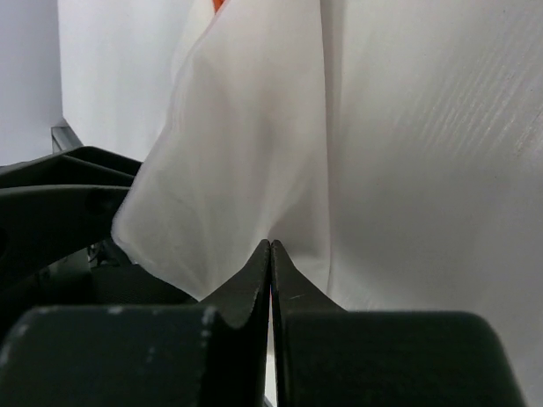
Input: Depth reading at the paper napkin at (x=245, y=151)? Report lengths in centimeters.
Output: ~15.1 centimetres.
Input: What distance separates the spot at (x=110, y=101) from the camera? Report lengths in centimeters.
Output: ~30.9 centimetres.
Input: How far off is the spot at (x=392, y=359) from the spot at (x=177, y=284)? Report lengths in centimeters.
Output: ~12.6 centimetres.
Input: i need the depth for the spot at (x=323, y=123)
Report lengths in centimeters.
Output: ~13.2 centimetres.
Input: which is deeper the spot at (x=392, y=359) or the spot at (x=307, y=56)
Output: The spot at (x=307, y=56).
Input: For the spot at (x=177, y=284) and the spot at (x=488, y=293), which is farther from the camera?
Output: The spot at (x=177, y=284).
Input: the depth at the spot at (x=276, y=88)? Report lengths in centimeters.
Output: ~14.0 centimetres.
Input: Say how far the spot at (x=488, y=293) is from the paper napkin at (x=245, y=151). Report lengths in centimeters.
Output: ~10.4 centimetres.
